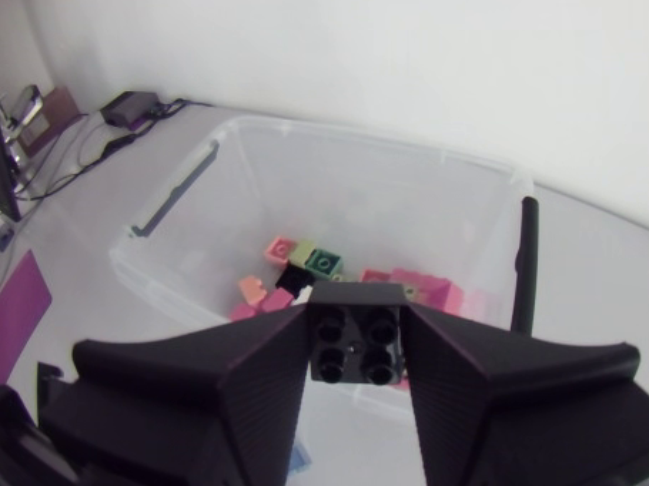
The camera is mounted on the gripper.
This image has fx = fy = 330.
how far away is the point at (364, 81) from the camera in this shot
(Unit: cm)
about 47 cm
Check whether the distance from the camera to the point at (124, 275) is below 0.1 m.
nope
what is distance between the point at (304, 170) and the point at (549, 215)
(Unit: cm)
about 35 cm
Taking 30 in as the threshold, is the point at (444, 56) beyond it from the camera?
nope
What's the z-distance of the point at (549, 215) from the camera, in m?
about 0.38 m
